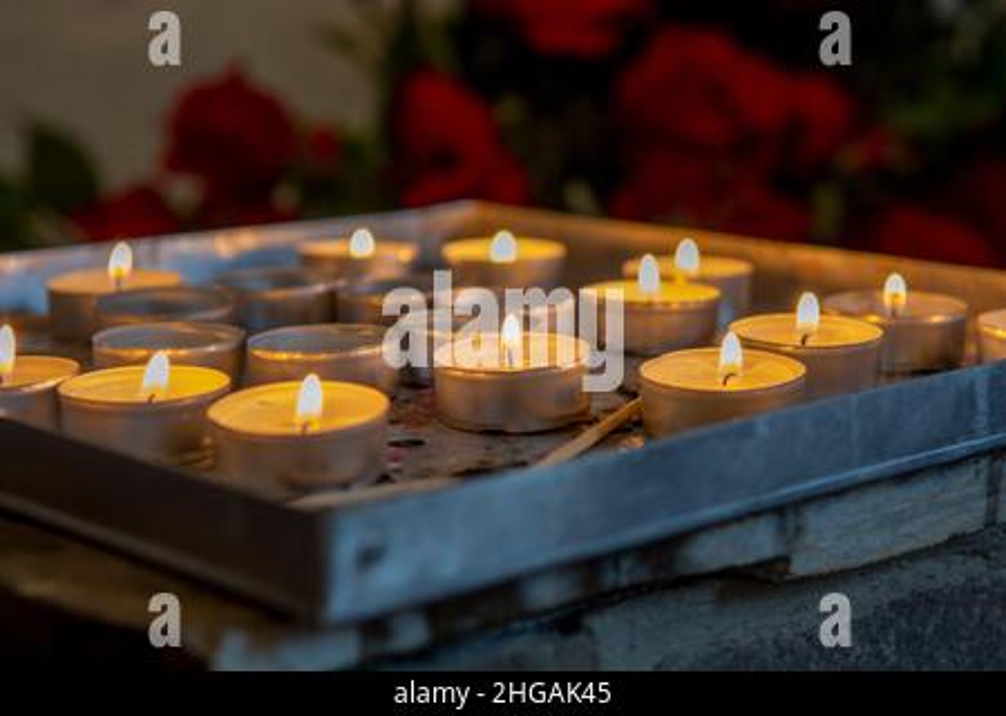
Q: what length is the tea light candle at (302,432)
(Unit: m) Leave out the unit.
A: 0.037
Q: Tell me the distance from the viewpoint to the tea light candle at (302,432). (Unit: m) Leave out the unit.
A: 0.559
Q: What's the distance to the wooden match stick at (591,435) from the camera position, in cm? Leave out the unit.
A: 59.4
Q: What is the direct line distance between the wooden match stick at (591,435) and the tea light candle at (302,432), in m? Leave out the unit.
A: 0.072
